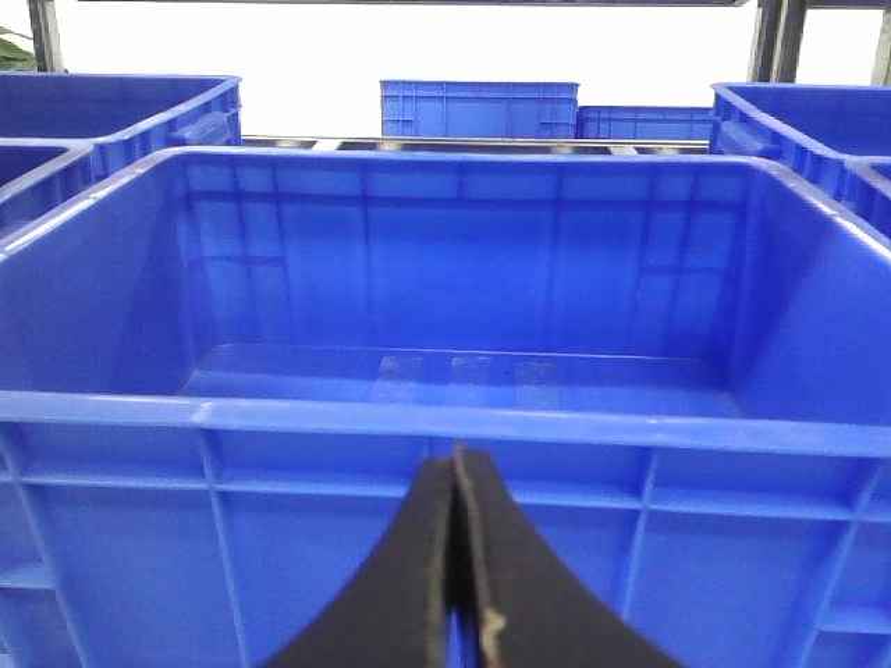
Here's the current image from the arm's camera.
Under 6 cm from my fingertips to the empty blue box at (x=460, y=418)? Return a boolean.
false
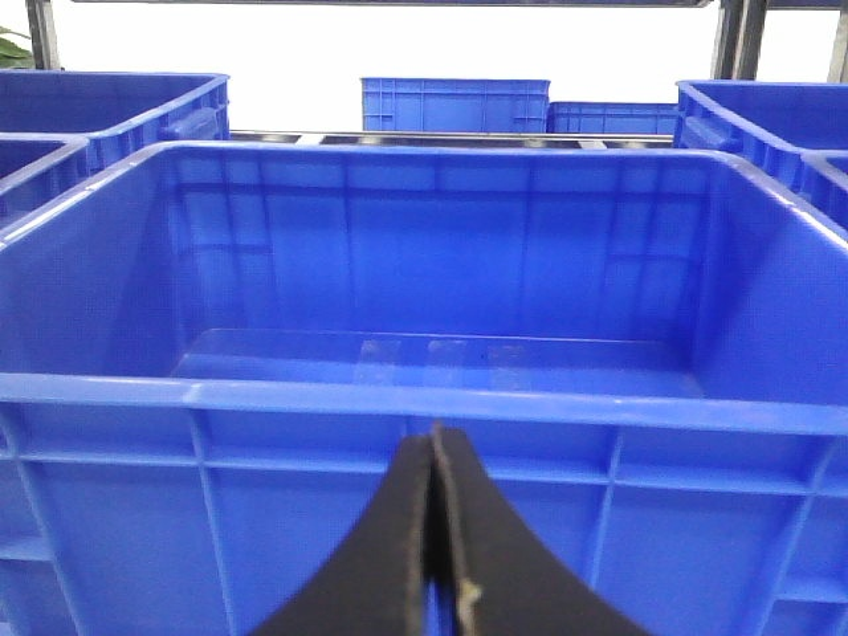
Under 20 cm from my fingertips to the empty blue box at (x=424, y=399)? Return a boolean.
true
